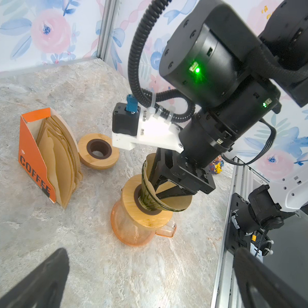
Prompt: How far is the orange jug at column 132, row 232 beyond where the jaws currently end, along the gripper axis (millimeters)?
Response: Looks like 199 millimeters.

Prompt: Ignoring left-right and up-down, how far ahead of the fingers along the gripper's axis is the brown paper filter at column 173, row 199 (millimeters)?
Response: Estimated 159 millimeters.

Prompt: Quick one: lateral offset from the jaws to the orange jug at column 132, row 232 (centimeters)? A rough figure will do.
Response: About 4 centimeters left, I think.

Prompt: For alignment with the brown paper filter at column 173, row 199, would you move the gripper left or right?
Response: My answer: right.

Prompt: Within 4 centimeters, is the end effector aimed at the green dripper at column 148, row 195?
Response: no

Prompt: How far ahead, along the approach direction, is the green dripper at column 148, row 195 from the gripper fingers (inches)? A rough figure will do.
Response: About 6 inches.

